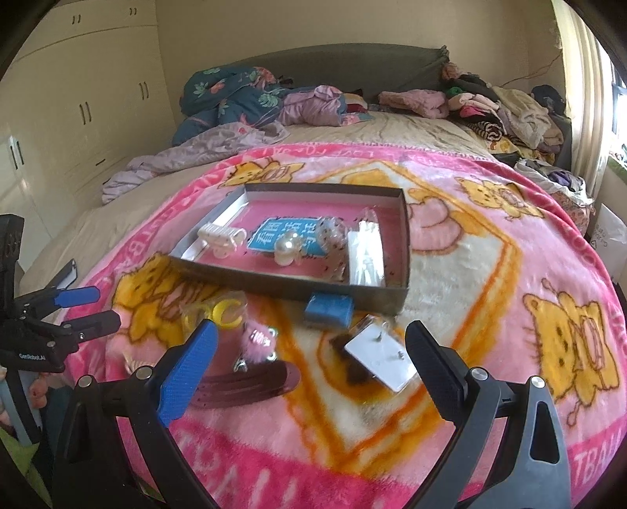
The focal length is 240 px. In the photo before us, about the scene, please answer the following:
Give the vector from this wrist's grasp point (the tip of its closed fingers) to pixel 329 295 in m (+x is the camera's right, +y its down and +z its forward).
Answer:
(0.017, 0.000, 0.102)

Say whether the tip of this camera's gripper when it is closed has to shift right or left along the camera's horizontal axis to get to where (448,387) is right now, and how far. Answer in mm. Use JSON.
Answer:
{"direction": "right", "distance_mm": 47}

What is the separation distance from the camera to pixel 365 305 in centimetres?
23.5

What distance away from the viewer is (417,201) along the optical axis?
1.335ft

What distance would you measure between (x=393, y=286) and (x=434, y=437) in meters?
0.169

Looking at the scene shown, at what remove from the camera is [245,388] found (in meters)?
0.184

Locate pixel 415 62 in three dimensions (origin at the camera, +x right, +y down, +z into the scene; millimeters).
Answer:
(821, -1524, 1284)

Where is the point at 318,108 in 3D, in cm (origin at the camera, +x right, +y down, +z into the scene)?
(3.6, -77.5, 108.1)

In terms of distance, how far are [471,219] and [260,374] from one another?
39.5cm

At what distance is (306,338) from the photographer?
0.731ft

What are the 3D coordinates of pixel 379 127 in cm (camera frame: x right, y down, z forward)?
(33.2, -63.4, 102.0)

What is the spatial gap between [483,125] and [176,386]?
1701mm

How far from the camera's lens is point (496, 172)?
498 millimetres

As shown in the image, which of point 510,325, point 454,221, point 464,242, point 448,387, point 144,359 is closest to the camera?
point 448,387

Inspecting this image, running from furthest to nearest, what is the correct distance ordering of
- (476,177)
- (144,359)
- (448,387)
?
1. (476,177)
2. (144,359)
3. (448,387)

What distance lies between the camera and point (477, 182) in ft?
1.542

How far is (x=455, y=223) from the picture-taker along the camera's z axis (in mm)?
339

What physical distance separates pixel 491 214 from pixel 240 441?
1.662 ft

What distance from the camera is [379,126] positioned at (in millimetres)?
1032

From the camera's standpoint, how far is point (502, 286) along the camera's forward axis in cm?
23.0

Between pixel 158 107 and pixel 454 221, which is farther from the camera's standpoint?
pixel 158 107

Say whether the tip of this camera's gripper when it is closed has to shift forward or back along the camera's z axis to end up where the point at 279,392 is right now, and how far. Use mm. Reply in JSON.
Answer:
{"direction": "forward", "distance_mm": 48}

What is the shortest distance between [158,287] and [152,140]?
2693 millimetres

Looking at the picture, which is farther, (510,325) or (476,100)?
(476,100)

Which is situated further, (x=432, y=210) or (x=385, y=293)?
(x=432, y=210)

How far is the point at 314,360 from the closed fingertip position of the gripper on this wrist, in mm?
96

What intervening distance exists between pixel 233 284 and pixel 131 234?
366 mm
